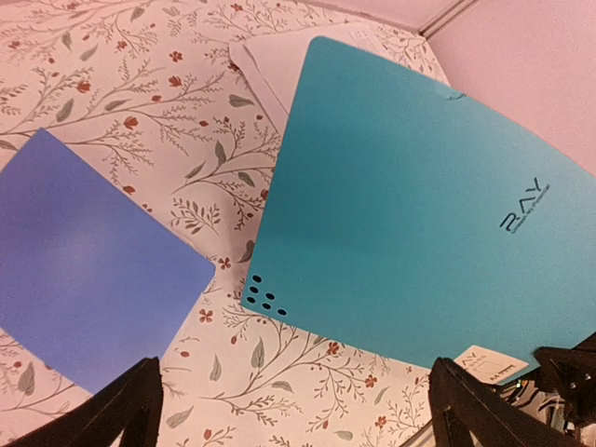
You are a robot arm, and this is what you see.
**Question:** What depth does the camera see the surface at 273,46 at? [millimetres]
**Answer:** 404

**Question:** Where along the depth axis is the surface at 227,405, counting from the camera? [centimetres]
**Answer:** 26.6

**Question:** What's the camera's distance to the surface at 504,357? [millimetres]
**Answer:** 240

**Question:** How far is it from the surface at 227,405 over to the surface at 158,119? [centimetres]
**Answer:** 29.9

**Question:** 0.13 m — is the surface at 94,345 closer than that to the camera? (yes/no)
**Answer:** No

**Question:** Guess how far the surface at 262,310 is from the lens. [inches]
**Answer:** 11.1

